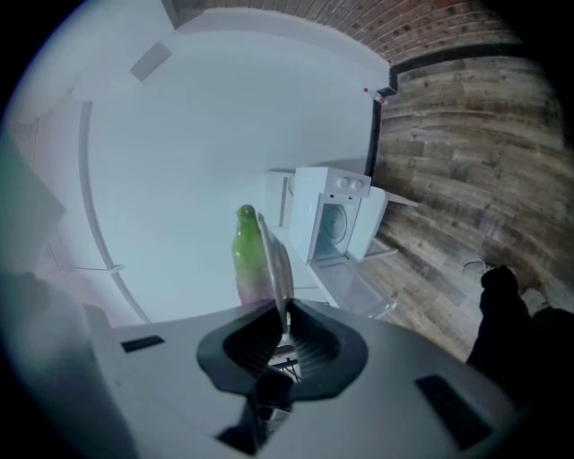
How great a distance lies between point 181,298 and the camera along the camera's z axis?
88.8cm

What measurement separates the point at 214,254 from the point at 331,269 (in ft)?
2.398

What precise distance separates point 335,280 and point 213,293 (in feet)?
3.178

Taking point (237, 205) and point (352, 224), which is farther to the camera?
point (237, 205)

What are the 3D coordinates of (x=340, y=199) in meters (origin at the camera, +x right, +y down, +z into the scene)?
(0.224, -0.127, 0.556)

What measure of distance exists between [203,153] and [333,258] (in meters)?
0.879

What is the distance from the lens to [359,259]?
632mm

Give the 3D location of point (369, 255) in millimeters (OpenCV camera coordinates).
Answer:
(446, 145, 679)

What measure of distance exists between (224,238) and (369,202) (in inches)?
33.03

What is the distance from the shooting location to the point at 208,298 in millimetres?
967

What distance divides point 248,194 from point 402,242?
103.2 centimetres

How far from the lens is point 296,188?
0.708 m

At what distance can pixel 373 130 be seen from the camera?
793 millimetres

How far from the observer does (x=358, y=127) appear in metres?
0.757

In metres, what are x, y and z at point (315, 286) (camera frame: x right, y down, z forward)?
(0.262, 0.564, 1.255)

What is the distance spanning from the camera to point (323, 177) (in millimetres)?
474

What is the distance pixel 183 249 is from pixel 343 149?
1.256m

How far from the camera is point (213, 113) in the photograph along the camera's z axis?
20.24 inches

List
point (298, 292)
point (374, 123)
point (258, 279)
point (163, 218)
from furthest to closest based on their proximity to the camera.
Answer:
1. point (298, 292)
2. point (374, 123)
3. point (163, 218)
4. point (258, 279)

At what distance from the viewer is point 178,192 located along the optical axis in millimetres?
619

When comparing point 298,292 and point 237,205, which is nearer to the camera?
point 237,205

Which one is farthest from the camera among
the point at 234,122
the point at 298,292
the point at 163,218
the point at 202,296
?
the point at 298,292

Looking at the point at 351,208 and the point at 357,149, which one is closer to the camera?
the point at 351,208
